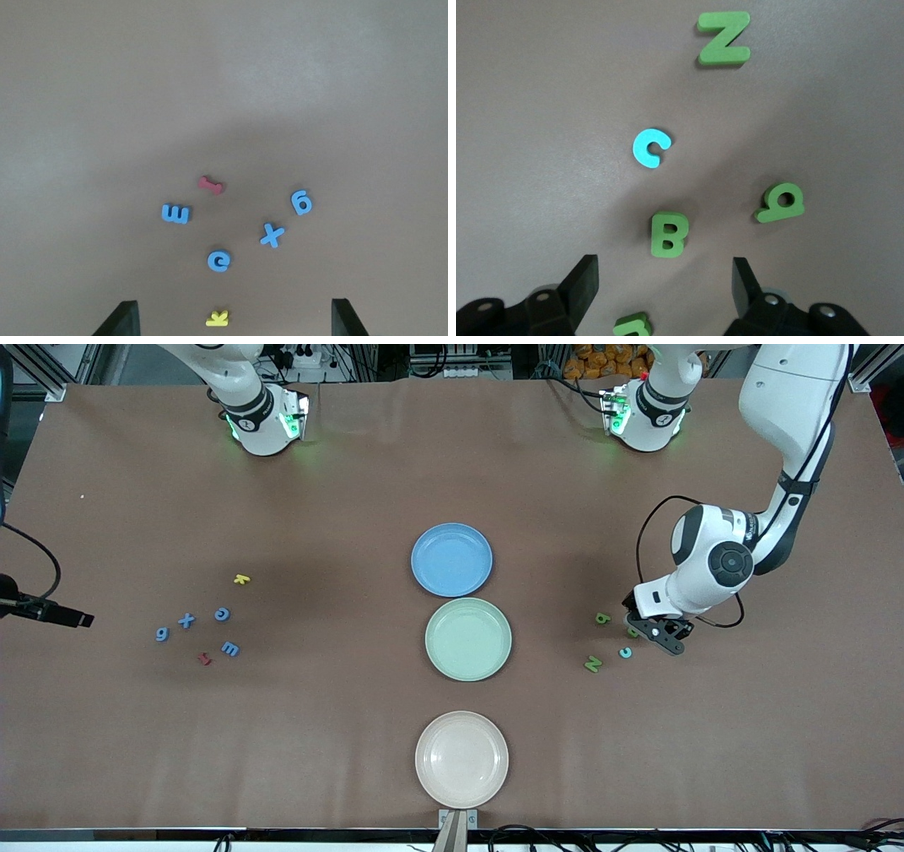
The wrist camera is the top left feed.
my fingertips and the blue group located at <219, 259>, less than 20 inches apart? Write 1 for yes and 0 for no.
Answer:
1
